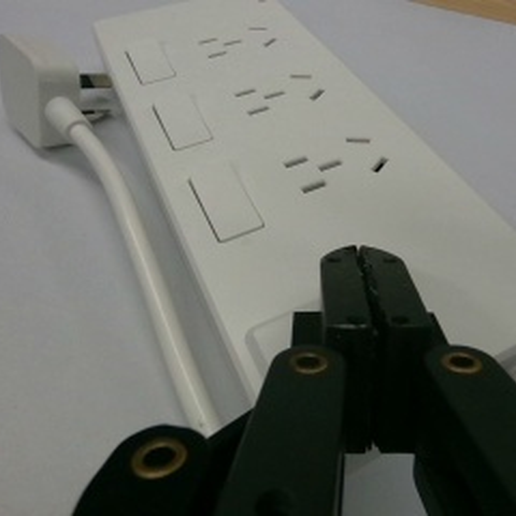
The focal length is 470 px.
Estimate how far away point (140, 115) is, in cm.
16.5
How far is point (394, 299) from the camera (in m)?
0.083
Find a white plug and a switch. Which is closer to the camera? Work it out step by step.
White plug: at (37, 72), depth ≈ 16.5 cm
Switch: at (218, 188), depth ≈ 14.1 cm
Comparison: 14.1 < 16.5
Closer to the camera: switch
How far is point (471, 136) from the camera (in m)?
0.197
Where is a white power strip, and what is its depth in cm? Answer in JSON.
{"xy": [293, 170], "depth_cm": 14.6}
